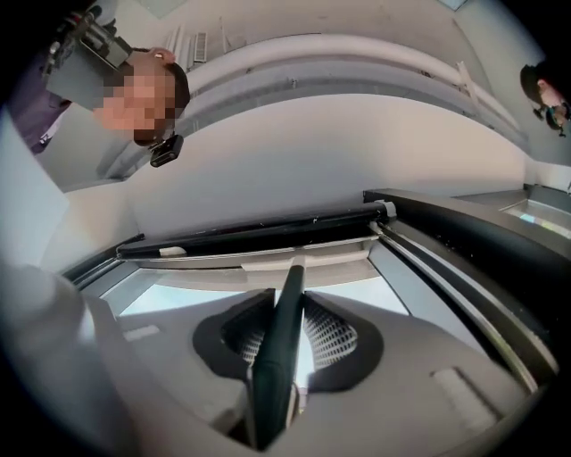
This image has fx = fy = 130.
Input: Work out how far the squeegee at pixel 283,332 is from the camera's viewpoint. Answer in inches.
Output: 3.1 inches.
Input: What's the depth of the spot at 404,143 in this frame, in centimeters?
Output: 25.1 centimeters.
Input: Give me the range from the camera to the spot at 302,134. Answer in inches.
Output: 11.0 inches.
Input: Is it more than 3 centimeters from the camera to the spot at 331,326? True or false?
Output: True.
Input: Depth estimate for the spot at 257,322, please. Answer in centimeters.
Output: 8.0 centimeters.
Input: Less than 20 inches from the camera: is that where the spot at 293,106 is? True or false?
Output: True.
